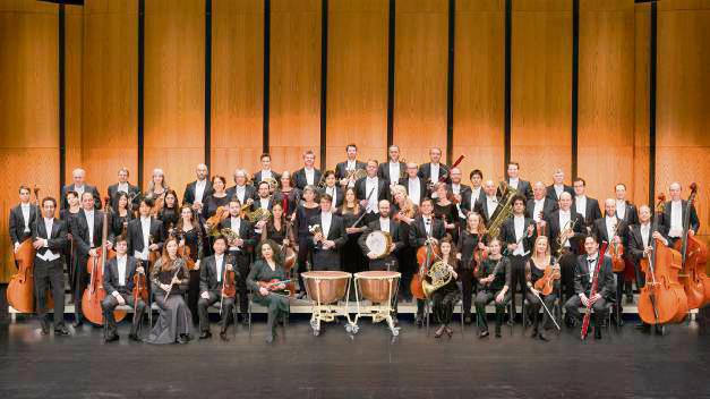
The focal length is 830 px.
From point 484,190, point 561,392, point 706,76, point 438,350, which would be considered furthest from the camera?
point 706,76

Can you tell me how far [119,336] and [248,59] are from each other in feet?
13.2

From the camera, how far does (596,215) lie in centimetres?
786

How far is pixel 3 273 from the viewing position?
9.54 metres

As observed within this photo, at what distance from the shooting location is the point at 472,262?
7.28 m

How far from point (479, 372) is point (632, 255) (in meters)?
2.28

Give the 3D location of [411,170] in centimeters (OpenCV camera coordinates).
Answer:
(55, -28, 811)

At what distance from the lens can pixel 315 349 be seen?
21.5 ft

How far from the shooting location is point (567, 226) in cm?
741

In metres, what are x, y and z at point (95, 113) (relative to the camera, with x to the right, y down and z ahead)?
(-3.06, -1.01, 9.78)

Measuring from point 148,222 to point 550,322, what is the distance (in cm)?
367

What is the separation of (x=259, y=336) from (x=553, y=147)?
4444mm

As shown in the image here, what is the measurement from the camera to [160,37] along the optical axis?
32.0 feet

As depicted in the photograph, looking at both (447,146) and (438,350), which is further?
(447,146)

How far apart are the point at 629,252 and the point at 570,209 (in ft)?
2.11

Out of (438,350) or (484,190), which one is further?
(484,190)

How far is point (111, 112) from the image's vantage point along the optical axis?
9.77m

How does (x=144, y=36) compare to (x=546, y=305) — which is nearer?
(x=546, y=305)

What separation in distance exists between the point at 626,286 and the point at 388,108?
3440 millimetres

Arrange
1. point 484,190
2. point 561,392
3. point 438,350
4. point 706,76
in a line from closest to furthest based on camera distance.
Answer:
point 561,392 → point 438,350 → point 484,190 → point 706,76

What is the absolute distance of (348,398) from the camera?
209 inches

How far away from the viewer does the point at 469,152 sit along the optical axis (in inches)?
382

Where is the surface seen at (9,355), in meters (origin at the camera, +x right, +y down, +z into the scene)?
(-2.63, 1.18, 6.30)
